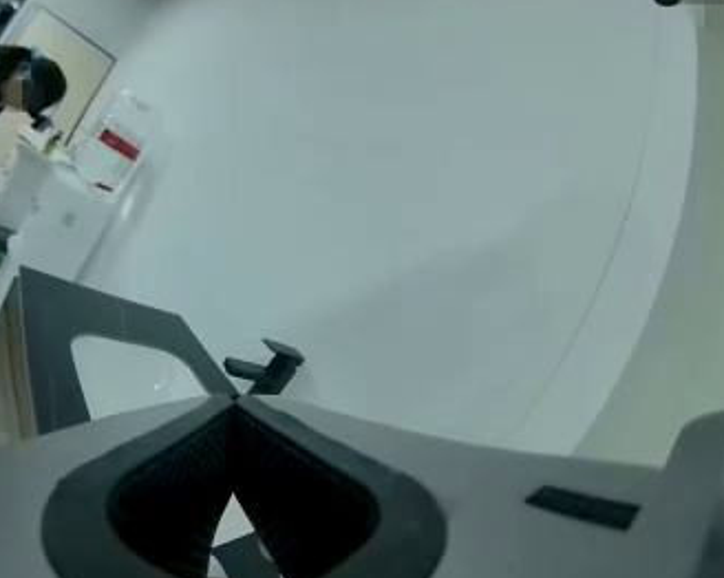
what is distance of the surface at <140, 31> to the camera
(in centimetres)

195.7 cm.

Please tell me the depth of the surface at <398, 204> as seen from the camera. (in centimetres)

69.9 cm.

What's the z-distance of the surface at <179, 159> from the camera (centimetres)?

105.1 cm.

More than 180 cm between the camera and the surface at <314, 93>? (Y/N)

N.

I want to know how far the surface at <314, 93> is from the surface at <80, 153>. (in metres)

0.952 m.

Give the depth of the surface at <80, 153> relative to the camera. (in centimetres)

89.9 cm.

